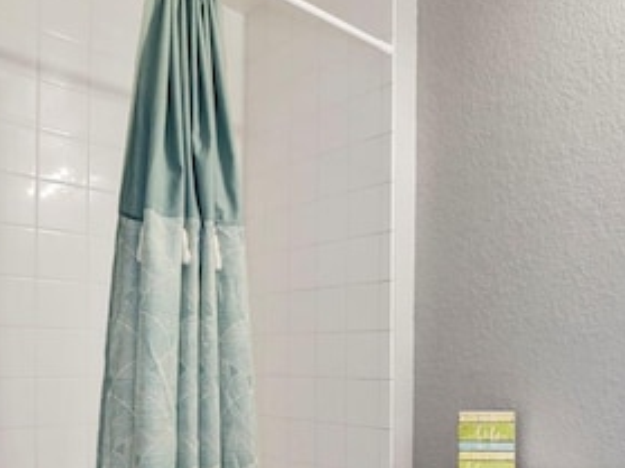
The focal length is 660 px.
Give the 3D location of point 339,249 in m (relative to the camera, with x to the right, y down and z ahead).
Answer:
(0.10, 0.06, 2.25)

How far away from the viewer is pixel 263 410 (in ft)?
8.19

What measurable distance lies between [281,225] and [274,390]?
611 millimetres

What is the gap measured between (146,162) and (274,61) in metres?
1.23

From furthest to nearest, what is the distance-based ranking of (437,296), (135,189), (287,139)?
(287,139), (437,296), (135,189)

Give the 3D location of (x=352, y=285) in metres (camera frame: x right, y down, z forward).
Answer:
(0.14, 0.17, 2.17)

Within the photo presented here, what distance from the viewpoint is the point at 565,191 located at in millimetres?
1716

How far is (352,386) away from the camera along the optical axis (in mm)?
2124

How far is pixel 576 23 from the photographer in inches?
69.5

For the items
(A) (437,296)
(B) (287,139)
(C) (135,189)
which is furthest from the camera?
(B) (287,139)

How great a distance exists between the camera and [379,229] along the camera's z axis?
2.12m

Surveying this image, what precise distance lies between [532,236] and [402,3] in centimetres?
92

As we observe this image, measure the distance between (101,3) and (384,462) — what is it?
1801 millimetres

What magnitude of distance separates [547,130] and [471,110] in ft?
0.98

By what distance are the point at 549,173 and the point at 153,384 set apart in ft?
3.76

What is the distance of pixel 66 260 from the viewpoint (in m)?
2.32

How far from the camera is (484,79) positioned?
2.00 metres

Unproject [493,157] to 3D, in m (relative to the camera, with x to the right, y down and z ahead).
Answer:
(0.55, -0.22, 1.93)

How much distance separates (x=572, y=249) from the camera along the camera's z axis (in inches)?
65.9

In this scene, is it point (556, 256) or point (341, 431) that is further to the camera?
point (341, 431)

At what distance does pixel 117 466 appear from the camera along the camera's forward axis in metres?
1.44

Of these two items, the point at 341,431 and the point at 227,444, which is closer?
the point at 227,444

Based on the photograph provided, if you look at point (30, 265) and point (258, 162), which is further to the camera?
point (258, 162)
